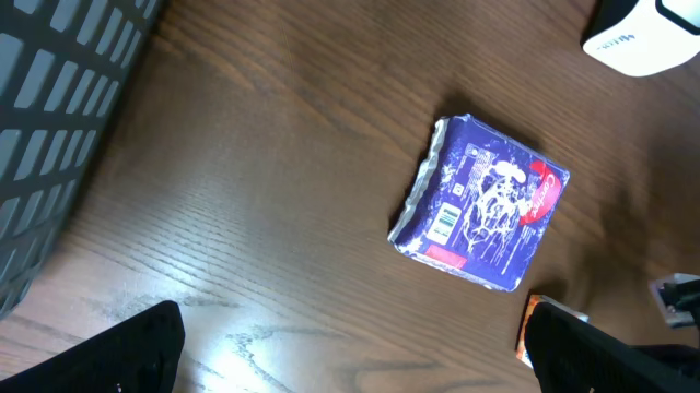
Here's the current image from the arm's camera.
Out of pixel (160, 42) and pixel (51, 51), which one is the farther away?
pixel (160, 42)
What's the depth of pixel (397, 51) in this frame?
32.4 centimetres
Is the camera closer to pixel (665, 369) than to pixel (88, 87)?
yes
